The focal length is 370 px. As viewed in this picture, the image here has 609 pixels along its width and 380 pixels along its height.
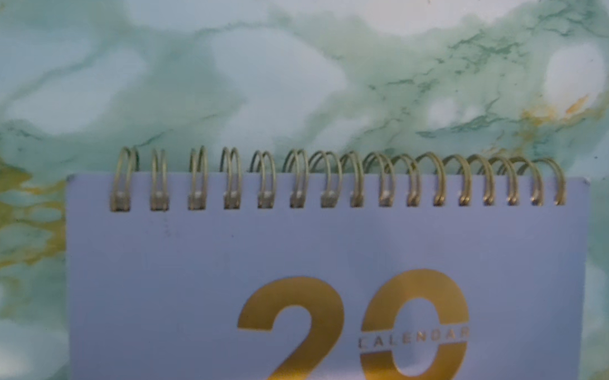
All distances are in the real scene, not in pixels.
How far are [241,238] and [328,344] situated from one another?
37 millimetres

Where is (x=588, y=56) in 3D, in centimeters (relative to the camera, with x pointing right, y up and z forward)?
(9.7, 4.3, 14.7)

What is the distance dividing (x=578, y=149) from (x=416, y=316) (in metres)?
0.087

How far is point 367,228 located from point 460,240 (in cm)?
2.9

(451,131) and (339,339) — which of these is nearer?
(339,339)

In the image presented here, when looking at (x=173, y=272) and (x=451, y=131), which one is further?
(x=451, y=131)

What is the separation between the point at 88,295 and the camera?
0.081m

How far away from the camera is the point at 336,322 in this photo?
10.4 centimetres

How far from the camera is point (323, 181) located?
0.332 ft

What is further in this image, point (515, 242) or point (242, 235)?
point (515, 242)

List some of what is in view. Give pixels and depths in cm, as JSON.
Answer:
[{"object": "lilac calendar", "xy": [326, 248], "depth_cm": 10.3}]

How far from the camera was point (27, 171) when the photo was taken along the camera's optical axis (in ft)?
0.269

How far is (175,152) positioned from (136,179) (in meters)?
0.014

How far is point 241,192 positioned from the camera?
0.093 meters

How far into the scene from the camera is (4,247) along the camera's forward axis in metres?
0.081

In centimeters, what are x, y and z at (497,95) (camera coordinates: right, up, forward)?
(6.1, 2.9, 13.3)

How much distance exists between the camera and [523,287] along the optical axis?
125 millimetres

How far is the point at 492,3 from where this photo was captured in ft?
0.424
